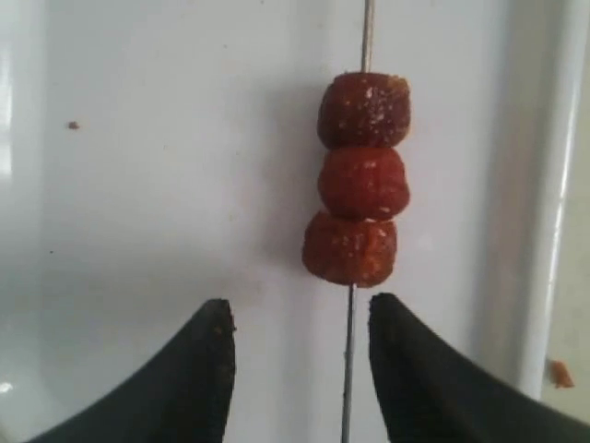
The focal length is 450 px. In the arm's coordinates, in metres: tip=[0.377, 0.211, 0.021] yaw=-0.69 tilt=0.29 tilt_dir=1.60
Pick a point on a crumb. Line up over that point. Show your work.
Crumb: at (560, 376)
Going straight down, the gripper lands at: (315, 288)
Offset right in the image ≈ 0.077 m
Offset up in the image ≈ -0.022 m
Image right, in the arm's axes = (cos(yaw), sin(yaw)) = (cos(-0.69), sin(-0.69)) = (0.771, -0.637)
Image up, in the arm's axes = (-sin(yaw), cos(yaw)) = (0.637, 0.771)
Move = offset right × image right + offset up × image up = 0.077 × (0.771, -0.637) + (-0.022) × (0.637, 0.771) = (0.045, -0.066) m
New position = tip + move = (0.377, 0.211) + (0.045, -0.066) = (0.422, 0.145) m
Distance to move = √(0.045² + (-0.066)²) = 0.080 m
Already lined up (within 0.02 m)? 0.080 ≥ 0.02, so no
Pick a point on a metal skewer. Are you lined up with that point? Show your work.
Metal skewer: at (345, 408)
Going straight down, the gripper lands at: (315, 288)
Offset right in the image ≈ 0.012 m
Offset up in the image ≈ -0.039 m
Image right, in the arm's axes = (cos(yaw), sin(yaw)) = (cos(-0.69), sin(-0.69)) = (0.771, -0.637)
Image up, in the arm's axes = (-sin(yaw), cos(yaw)) = (0.637, 0.771)
Move = offset right × image right + offset up × image up = 0.012 × (0.771, -0.637) + (-0.039) × (0.637, 0.771) = (-0.016, -0.038) m
New position = tip + move = (0.377, 0.211) + (-0.016, -0.038) = (0.361, 0.173) m
Distance to move = √((-0.016)² + (-0.038)²) = 0.041 m
Lined up (within 0.02 m)? 0.041 ≥ 0.02, so no
